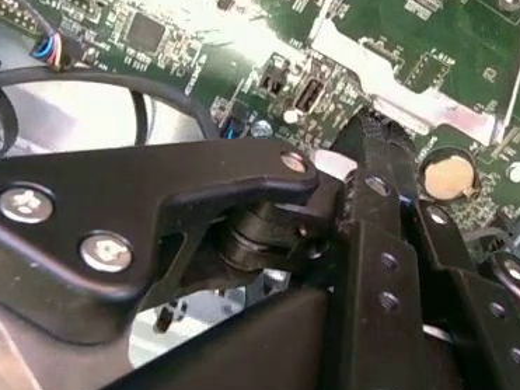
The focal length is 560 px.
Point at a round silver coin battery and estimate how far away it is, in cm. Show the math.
Position in the image: (449, 176)
Edge pixels: (443, 147), (453, 200)
Apparent span = √((453 − 443)² + (200 − 147)²) = 54 px
True span ≈ 2.2 cm
Depth = focal length × true span ÷ apparent span = 560 × 2.2 ÷ 54 = 22.8 cm
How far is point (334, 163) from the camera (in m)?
0.135
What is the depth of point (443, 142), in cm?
21.3
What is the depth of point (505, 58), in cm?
19.5
